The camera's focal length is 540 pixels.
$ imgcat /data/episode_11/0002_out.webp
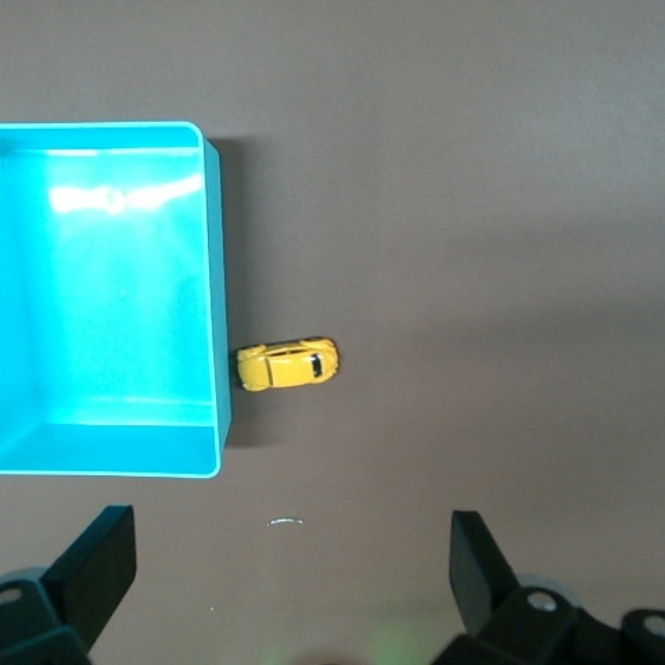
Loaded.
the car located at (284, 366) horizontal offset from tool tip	left by 0.03 m
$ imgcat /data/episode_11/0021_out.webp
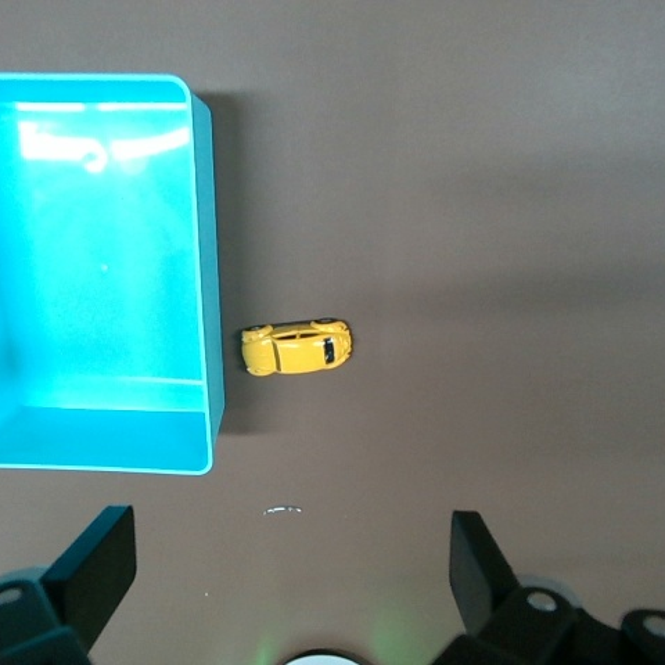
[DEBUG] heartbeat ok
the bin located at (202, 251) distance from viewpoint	0.42 m
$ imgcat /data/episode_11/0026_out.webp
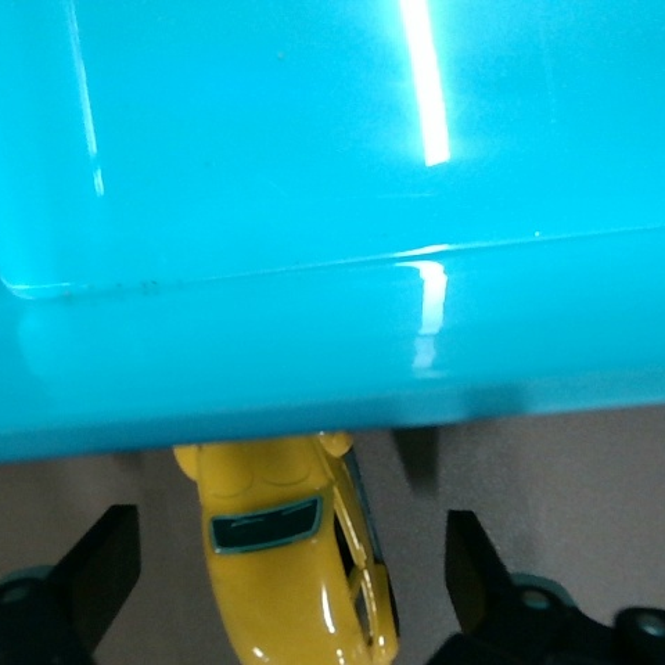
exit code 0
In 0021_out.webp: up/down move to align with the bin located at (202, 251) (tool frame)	up by 0.11 m
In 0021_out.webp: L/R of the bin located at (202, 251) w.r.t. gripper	left
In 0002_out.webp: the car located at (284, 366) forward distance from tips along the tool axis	0.39 m
